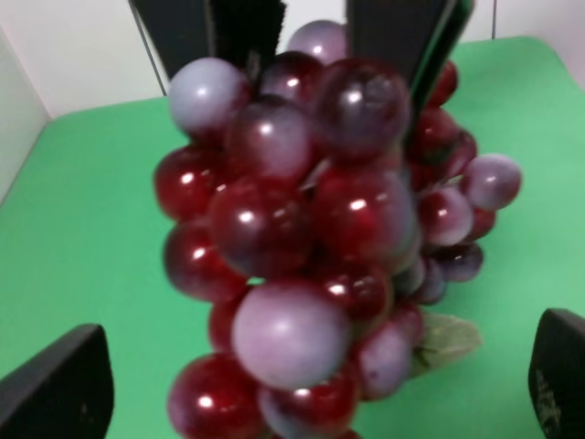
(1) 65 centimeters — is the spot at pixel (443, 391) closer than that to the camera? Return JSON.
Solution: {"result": true}
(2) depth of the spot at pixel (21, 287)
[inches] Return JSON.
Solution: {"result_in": 15.7}
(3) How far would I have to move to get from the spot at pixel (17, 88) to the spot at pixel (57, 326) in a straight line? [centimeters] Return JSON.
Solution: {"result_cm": 32.7}
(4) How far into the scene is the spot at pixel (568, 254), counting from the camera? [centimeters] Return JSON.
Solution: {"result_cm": 32.3}
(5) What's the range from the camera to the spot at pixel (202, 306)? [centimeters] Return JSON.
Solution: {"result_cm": 35.0}
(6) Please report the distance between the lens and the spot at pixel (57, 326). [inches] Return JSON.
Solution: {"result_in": 14.3}
